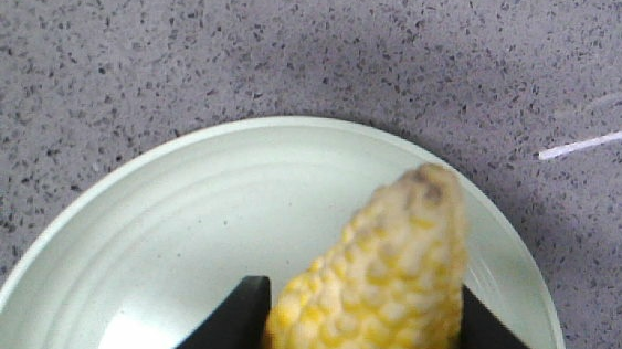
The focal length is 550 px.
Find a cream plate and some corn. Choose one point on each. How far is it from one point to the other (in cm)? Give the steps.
Cream plate: at (229, 202), depth ≈ 19.3 cm
Corn: at (361, 340), depth ≈ 8.8 cm
Difference across the image ≈ 4.9 cm
Depth difference = 19.3 − 8.8 = 10.5 cm
Distance = √(difference across the image² + depth difference²) = √(4.9² + 10.5²) = 11.6 cm
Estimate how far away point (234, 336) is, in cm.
8.9
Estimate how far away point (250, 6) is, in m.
0.214
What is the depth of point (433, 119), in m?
0.229
